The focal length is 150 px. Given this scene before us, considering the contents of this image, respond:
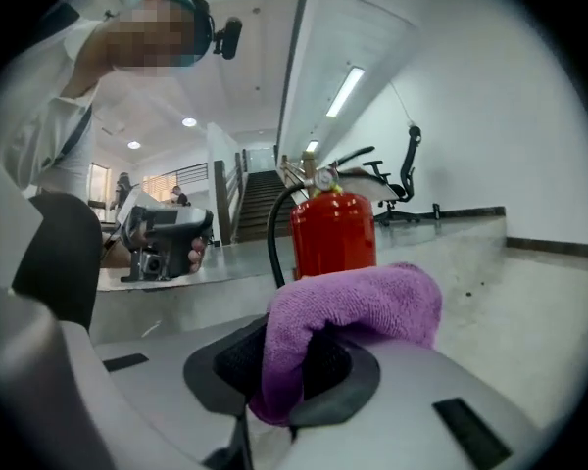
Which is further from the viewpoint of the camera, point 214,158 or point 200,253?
point 214,158

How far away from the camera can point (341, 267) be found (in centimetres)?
17.5

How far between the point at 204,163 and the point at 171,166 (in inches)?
60.62

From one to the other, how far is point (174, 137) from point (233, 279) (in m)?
7.62

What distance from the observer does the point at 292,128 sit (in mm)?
2926

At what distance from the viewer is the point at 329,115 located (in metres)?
2.36

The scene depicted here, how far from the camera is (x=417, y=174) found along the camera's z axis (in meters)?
1.58

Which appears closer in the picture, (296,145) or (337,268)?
(337,268)

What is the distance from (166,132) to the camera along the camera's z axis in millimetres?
4044

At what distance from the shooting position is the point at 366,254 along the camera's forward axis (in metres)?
0.18

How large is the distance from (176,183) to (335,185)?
7.26 metres

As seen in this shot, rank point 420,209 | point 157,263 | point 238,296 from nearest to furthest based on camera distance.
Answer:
point 157,263 → point 238,296 → point 420,209

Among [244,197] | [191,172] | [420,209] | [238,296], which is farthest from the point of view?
[191,172]

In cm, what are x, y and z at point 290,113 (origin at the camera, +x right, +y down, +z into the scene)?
(-4.3, -236.6, 243.6)

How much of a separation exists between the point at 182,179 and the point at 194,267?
7.09 m

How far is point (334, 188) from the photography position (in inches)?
7.87

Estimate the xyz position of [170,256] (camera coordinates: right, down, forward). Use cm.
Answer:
(-18.5, 3.0, 18.0)

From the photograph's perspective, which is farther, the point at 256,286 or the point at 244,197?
the point at 244,197

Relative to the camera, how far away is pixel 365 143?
2456mm

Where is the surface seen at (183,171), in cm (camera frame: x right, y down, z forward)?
(-461.2, -274.4, 512.4)

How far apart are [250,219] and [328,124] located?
2983mm

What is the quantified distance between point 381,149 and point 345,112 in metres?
1.45

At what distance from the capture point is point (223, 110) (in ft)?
14.10
